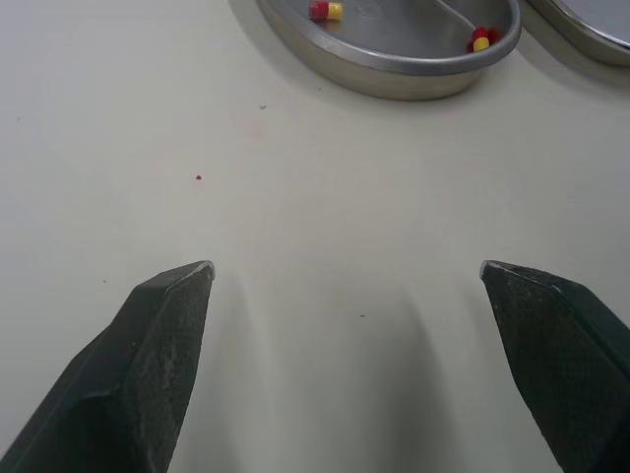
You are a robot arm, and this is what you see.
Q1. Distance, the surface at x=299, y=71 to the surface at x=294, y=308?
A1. About 11.0 centimetres.

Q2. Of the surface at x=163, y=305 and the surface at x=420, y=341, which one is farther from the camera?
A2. The surface at x=420, y=341.

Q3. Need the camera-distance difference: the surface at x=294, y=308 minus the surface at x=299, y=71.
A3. About -5.3 centimetres.

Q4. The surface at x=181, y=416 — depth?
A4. About 7.8 centimetres.

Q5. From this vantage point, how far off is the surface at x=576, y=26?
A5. About 18.4 centimetres.

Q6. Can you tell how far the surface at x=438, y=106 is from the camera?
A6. About 17.1 centimetres.

